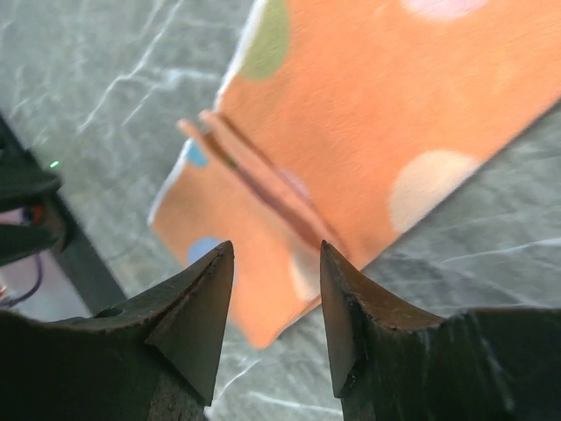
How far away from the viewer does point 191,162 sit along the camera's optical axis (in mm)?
220

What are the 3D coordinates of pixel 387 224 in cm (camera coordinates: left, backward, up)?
(-4.7, -16.1, -0.7)

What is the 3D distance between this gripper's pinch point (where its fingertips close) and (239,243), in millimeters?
68

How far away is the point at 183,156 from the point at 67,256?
33.6 centimetres

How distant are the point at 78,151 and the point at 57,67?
8.0 centimetres

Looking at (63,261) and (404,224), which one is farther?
(63,261)

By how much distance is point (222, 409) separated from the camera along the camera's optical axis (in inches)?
13.35

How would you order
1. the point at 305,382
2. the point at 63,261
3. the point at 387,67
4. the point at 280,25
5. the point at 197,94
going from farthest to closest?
the point at 63,261, the point at 305,382, the point at 197,94, the point at 280,25, the point at 387,67

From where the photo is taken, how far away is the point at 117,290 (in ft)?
1.306

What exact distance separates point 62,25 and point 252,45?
22.2 cm

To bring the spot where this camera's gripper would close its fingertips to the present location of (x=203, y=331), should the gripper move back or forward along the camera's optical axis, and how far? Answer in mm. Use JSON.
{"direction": "back", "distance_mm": 50}

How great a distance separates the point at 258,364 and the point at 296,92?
0.704 feet

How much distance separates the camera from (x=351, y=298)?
0.086 meters

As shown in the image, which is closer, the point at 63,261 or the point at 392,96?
the point at 392,96

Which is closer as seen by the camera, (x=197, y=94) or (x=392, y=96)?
(x=392, y=96)

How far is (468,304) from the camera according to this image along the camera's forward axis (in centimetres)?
16.1

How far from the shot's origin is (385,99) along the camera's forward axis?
5.71 inches

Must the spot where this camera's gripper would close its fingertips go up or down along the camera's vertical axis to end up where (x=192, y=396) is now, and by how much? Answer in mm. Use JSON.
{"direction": "down", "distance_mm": 31}

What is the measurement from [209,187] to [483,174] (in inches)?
5.91

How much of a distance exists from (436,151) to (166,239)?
19.0 cm

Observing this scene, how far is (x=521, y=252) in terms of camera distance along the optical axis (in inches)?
5.54

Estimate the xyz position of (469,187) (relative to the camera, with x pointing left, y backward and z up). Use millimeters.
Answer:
(-77, -145, 9)

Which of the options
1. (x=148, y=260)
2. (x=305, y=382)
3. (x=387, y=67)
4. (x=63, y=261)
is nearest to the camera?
(x=387, y=67)

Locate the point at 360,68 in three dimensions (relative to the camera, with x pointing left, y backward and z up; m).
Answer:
(-0.031, -0.147, 0.060)

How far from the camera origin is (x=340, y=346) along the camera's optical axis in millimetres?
89

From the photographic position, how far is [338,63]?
0.500ft

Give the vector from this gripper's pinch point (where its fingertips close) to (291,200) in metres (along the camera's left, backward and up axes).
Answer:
(-0.007, -0.040, 0.023)
